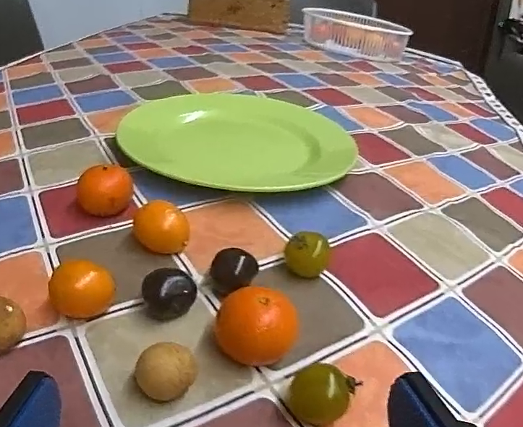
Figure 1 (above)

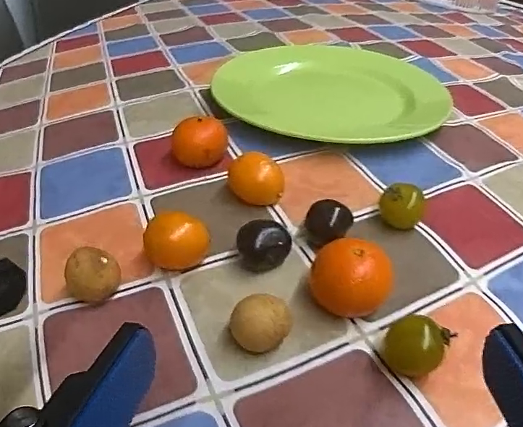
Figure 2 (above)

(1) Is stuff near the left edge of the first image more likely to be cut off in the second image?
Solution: no
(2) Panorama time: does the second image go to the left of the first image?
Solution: yes
